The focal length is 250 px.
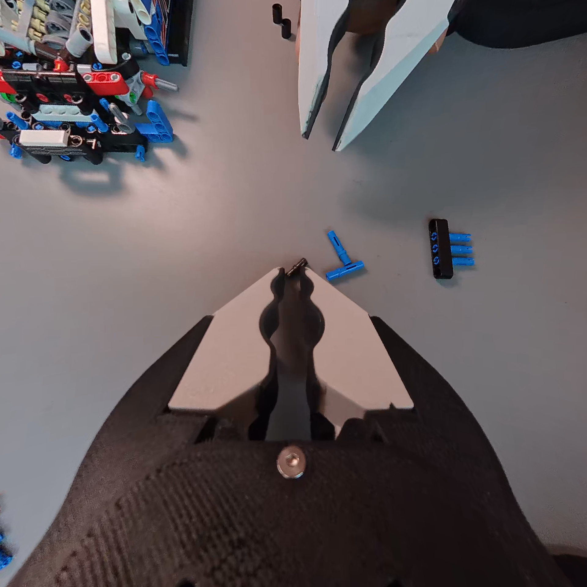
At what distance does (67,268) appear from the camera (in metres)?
0.154

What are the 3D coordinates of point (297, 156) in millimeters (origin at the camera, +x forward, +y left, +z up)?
(171, -3, 96)

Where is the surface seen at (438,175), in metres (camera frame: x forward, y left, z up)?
(0.170, -0.100, 0.082)

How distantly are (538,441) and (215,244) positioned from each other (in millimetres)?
223

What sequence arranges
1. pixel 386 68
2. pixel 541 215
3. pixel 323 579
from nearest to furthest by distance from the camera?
pixel 323 579 → pixel 386 68 → pixel 541 215

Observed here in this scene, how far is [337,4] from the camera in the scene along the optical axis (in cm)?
10.4

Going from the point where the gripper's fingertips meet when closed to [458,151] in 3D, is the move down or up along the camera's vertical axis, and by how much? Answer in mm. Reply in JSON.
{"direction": "up", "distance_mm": 85}

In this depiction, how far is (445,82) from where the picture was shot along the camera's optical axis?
183mm

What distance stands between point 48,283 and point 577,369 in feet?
1.068

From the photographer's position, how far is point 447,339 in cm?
15.0

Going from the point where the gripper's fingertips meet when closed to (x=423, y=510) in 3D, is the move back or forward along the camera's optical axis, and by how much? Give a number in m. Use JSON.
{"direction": "back", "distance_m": 0.109}

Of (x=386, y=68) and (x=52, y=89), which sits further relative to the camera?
(x=52, y=89)

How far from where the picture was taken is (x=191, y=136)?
0.173 metres

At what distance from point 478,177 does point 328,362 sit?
7.08 inches

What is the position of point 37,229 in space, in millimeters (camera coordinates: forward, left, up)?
(159, 165, 41)

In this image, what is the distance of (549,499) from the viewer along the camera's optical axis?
0.441 feet

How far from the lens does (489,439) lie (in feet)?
0.459

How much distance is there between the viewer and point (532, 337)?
150mm

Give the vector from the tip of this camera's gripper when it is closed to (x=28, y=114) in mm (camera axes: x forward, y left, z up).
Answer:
(3, 167, 99)

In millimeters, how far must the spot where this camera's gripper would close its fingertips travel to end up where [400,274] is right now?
69

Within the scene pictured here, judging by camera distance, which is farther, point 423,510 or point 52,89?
point 52,89

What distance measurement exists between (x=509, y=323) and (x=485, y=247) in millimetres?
50

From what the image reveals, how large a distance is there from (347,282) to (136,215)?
144 mm

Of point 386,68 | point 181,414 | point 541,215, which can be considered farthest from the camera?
point 541,215

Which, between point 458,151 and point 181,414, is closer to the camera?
point 181,414

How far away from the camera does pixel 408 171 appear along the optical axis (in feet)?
0.557

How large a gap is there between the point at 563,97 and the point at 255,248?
0.827 feet
